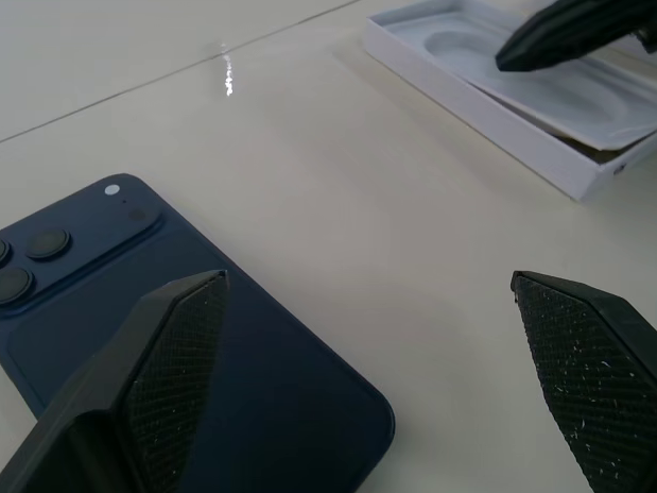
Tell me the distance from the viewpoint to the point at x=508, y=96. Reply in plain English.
Depth: 0.236 m.
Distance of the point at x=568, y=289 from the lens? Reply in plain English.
It's roughly 0.081 m from the lens.
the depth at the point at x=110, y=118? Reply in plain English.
It's about 0.229 m away.
